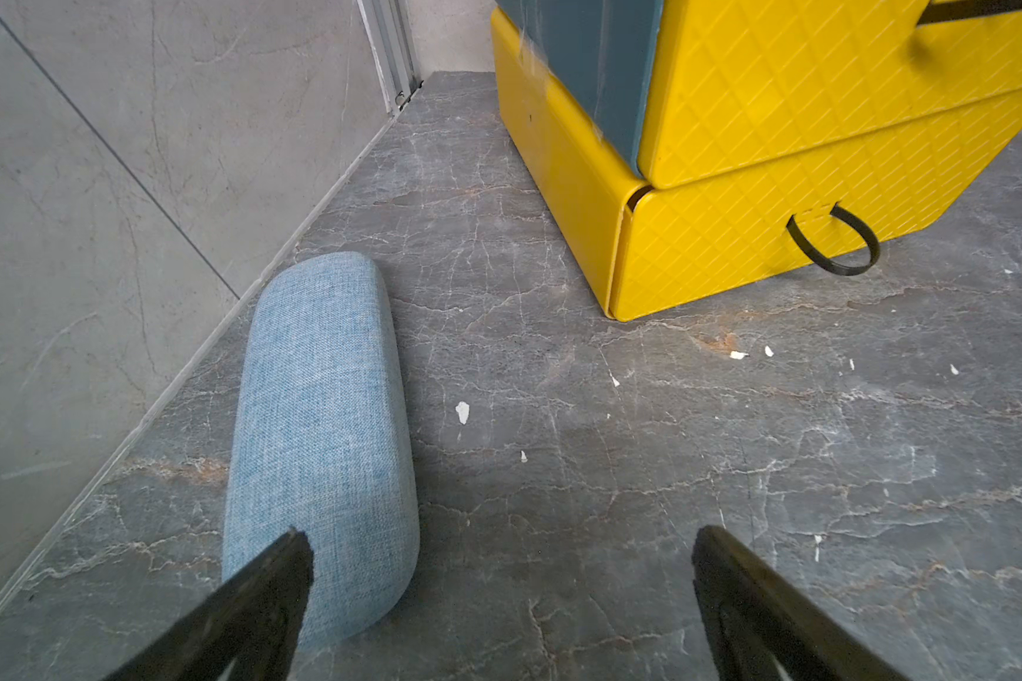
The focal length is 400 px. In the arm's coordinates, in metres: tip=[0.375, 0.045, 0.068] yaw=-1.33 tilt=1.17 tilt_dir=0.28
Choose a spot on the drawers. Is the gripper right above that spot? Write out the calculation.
Drawers: pixel (763, 117)
Going straight down, the gripper lands at: (514, 596)
Gap right in the image ≈ 0.087 m
Gap up in the image ≈ 0.107 m
Image right, in the arm's axes = (cos(yaw), sin(yaw)) = (cos(-1.33), sin(-1.33)) = (0.238, -0.971)
Image up, in the arm's axes = (-sin(yaw), cos(yaw)) = (0.971, 0.238)
Move = gap right · image right + gap up · image up = 0.087 · (0.238, -0.971) + 0.107 · (0.971, 0.238) = (0.125, -0.059) m
Goal = tip + move = (0.375, 0.045) + (0.125, -0.059) = (0.500, -0.014) m
Distance to move = √(0.125² + (-0.059)²) = 0.138 m
Lined up (within 0.02 m)? 0.138 ≥ 0.02, so no
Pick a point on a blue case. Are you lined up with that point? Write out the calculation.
Blue case: pixel (319, 422)
Going straight down, the gripper lands at: (514, 596)
Gap right in the image ≈ -0.069 m
Gap up in the image ≈ 0.047 m
Image right, in the arm's axes = (cos(yaw), sin(yaw)) = (cos(-1.33), sin(-1.33)) = (0.238, -0.971)
Image up, in the arm's axes = (-sin(yaw), cos(yaw)) = (0.971, 0.238)
Move = gap right · image right + gap up · image up = -0.069 · (0.238, -0.971) + 0.047 · (0.971, 0.238) = (0.029, 0.078) m
Goal = tip + move = (0.375, 0.045) + (0.029, 0.078) = (0.404, 0.123) m
Distance to move = √(0.029² + 0.078²) = 0.083 m
Lined up (within 0.02 m)? 0.083 ≥ 0.02, so no
